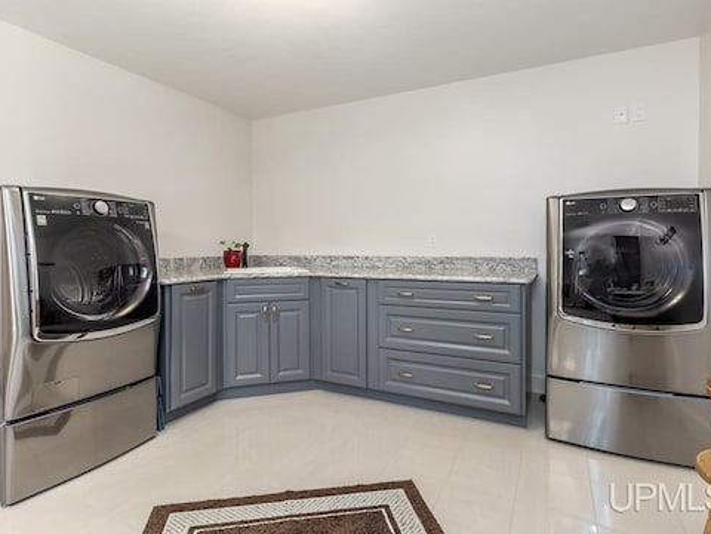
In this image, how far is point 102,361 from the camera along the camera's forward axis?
223 centimetres

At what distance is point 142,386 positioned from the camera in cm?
251

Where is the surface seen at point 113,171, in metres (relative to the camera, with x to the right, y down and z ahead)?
(-1.72, -0.68, 3.06)

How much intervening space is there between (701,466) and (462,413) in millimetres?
1682

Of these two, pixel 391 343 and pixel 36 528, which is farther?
pixel 391 343

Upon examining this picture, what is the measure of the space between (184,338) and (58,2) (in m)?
2.00

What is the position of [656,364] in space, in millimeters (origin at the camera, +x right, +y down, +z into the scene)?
(1555, 502, 2342)

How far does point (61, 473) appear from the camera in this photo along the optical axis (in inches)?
81.1

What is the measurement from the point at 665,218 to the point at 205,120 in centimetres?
343

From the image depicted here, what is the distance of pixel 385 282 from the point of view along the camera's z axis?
10.3ft

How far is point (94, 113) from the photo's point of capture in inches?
116

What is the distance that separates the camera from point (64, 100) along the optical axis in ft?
9.08

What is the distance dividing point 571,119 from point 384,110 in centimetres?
145

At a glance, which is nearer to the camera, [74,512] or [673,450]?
[74,512]

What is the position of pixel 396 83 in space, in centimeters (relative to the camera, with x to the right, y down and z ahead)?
(32, -145, 352)

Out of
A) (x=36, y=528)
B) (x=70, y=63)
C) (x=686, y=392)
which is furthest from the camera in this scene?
(x=70, y=63)

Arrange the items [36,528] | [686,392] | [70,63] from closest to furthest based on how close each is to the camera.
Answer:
[36,528]
[686,392]
[70,63]

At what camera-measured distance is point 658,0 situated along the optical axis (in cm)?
240

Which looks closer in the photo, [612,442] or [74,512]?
[74,512]

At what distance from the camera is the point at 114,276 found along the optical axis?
2.28 meters

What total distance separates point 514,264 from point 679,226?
46.5 inches

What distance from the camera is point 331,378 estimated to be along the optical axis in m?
3.37

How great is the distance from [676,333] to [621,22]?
1788 millimetres
